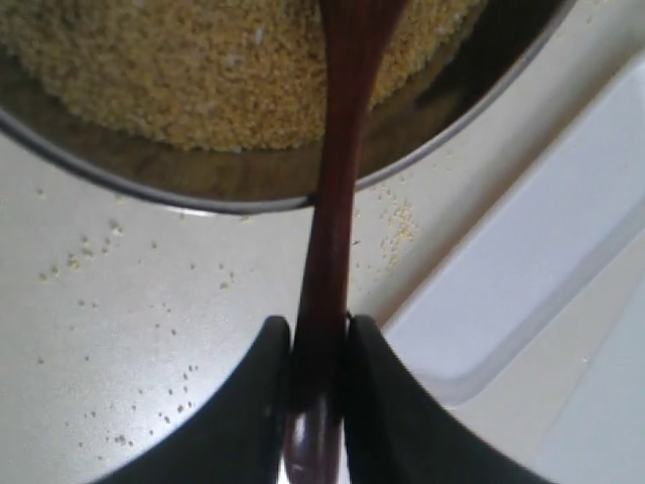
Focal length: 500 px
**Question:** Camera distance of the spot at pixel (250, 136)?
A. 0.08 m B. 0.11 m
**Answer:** B. 0.11 m

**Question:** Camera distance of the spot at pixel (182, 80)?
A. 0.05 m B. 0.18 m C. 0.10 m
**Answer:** C. 0.10 m

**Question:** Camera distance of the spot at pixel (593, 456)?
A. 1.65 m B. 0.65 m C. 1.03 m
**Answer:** B. 0.65 m

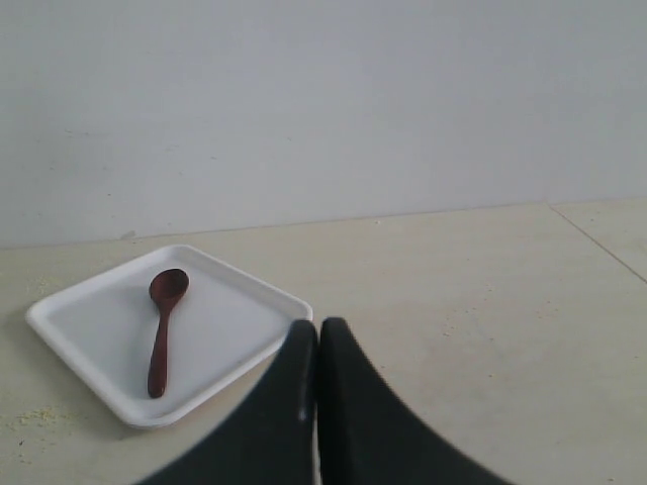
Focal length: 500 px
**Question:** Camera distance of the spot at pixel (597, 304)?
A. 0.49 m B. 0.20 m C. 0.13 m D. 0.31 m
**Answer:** A. 0.49 m

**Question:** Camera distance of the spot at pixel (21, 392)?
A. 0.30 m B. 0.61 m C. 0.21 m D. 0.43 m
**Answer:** D. 0.43 m

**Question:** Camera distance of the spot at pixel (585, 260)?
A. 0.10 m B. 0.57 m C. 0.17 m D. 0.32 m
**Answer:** B. 0.57 m

